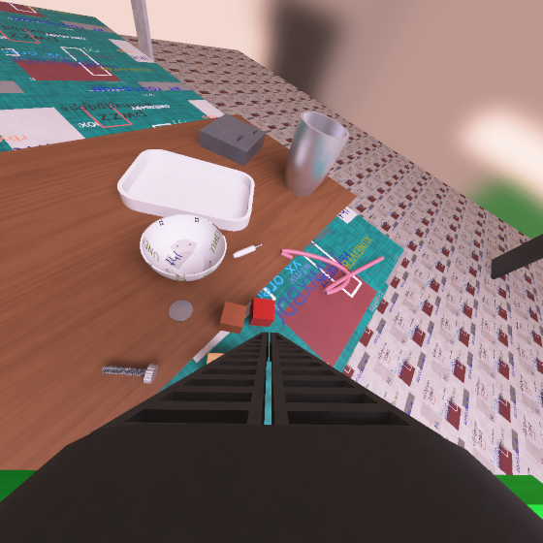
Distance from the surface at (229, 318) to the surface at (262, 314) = 3.3 cm
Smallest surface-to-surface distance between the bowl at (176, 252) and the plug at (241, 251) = 2.5 cm
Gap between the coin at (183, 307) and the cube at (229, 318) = 3.0 cm
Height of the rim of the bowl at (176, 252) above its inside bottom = 3.7 cm
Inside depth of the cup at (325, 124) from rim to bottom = 10.1 cm
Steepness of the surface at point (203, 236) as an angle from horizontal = 59 deg
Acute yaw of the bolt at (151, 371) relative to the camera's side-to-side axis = 3 deg
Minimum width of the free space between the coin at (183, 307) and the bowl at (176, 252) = 2.1 cm
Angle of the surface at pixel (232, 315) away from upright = 90 deg
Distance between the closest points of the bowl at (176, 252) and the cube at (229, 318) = 3.2 cm
